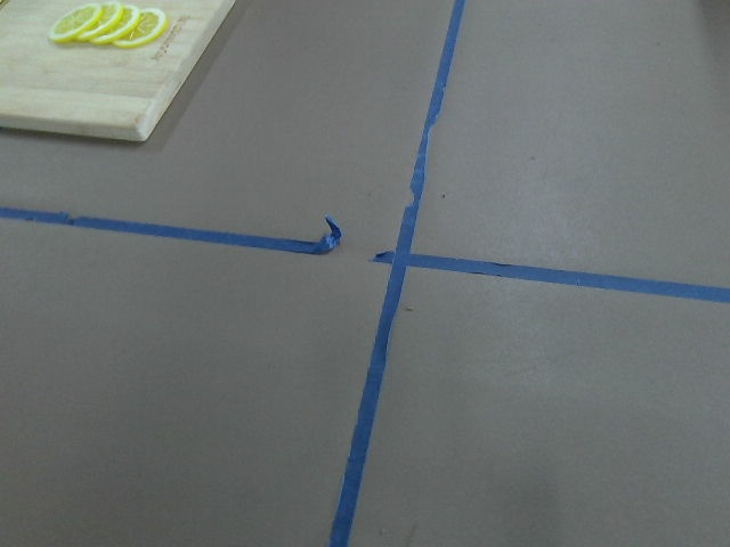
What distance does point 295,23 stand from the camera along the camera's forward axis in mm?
521

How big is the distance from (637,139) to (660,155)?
0.022 m

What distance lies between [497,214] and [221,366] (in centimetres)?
21.1

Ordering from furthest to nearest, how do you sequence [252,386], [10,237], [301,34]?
[301,34] > [10,237] > [252,386]

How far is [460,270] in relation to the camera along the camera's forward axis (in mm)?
348

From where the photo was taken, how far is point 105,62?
49.1 centimetres

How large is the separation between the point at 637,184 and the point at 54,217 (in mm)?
439

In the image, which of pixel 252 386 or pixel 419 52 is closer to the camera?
pixel 252 386

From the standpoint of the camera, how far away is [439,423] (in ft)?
0.972

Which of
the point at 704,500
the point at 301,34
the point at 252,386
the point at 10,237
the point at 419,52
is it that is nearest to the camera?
the point at 704,500

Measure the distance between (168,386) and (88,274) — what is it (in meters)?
0.119

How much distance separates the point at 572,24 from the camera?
1.554 ft

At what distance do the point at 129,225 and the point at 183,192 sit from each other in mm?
47

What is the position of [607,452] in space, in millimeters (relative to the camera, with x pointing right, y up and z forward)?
(127, -96, 278)

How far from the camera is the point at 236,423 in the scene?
30.9 cm

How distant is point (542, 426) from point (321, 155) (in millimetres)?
257

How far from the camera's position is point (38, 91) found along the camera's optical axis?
1.573 ft

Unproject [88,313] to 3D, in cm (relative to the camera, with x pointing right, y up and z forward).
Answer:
(-19.1, -2.9, 36.3)

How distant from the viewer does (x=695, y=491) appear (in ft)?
0.865

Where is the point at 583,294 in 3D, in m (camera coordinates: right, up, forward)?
(0.135, -0.014, 0.329)

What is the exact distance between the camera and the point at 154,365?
13.22 inches

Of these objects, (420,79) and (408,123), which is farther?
(420,79)

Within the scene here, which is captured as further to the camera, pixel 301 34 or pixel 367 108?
pixel 301 34
